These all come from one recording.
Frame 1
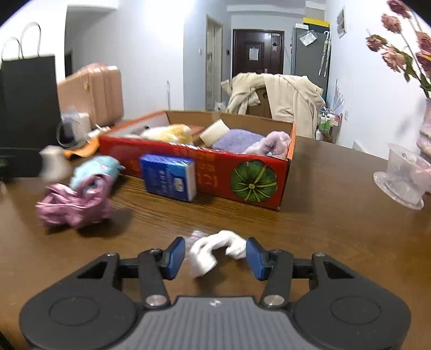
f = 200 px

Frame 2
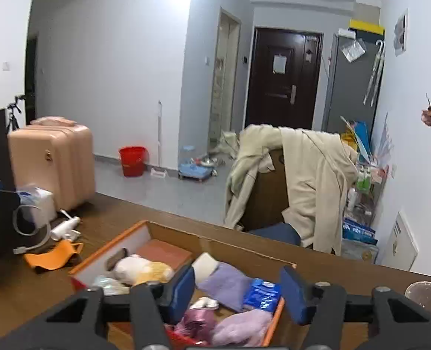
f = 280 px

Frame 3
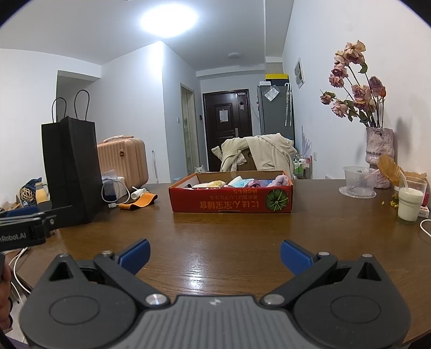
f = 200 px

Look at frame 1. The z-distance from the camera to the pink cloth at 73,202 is 20 cm.
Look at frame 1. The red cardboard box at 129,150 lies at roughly 29 cm from the camera.
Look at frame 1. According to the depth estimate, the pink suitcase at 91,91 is 50 cm from the camera.
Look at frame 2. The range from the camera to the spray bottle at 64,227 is 60 cm.
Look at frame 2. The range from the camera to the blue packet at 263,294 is 43 cm.
